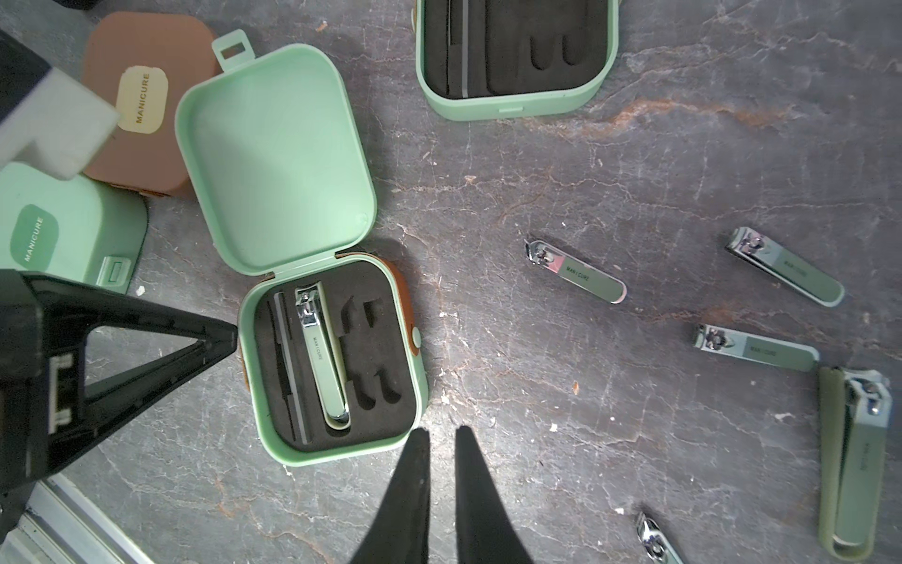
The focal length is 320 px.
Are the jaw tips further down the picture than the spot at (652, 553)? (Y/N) N.
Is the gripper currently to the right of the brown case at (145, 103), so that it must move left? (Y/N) Y
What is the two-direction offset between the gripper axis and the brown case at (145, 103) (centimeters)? Shift 20.0 centimeters to the left and 8.9 centimeters up.
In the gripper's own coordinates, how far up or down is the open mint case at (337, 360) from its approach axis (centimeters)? You'd move 4.7 centimeters down.
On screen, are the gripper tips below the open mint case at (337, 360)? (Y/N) Y.
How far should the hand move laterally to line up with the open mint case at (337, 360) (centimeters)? Roughly 6.9 centimeters to the left.
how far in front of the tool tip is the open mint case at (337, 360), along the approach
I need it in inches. About 3.7 inches along the axis.
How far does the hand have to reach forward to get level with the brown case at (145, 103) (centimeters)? 17.0 centimeters more.
